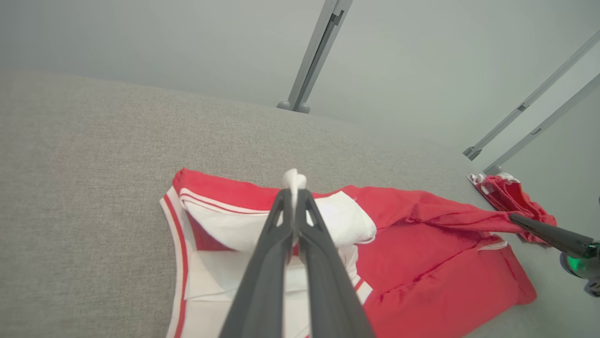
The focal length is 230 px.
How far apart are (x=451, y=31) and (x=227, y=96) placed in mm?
713

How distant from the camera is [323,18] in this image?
57.8 centimetres

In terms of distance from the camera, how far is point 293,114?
40.1 centimetres

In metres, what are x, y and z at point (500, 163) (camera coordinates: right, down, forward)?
(0.957, -0.078, 1.057)

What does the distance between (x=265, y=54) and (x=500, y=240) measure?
0.629 m

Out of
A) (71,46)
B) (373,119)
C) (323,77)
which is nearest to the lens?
(71,46)

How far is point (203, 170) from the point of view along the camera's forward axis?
0.239m

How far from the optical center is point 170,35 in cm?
50.7

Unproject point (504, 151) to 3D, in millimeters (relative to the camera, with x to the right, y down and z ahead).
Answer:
(1017, -140, 1101)

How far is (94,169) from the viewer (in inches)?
7.75

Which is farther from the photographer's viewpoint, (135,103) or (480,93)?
(480,93)

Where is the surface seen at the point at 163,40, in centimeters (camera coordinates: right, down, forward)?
(-31.3, -32.0, 51.0)

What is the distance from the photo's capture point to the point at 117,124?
0.244 meters

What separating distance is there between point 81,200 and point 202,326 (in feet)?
0.454

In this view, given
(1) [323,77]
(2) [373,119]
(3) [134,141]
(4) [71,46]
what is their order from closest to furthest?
1. (3) [134,141]
2. (4) [71,46]
3. (1) [323,77]
4. (2) [373,119]

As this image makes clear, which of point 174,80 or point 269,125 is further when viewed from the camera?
point 174,80

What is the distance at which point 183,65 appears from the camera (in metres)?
0.560

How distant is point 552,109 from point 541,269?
1.043 m

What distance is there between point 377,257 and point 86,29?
2.290ft

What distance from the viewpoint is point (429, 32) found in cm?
67.2

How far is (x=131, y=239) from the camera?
0.558 feet

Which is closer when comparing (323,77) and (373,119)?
(323,77)

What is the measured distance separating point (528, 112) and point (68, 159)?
156.9 cm
